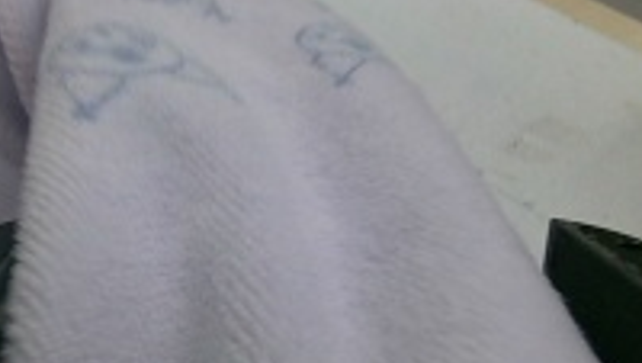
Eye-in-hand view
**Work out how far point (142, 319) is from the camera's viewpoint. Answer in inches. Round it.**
Approximately 3 in.

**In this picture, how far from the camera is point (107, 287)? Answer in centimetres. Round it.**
The depth is 8 cm.

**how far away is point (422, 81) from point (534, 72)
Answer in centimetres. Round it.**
7 cm or so.

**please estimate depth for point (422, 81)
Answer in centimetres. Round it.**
Estimated at 34 cm.

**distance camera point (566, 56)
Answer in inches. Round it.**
Close to 16 in.

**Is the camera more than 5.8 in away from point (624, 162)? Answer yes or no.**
yes

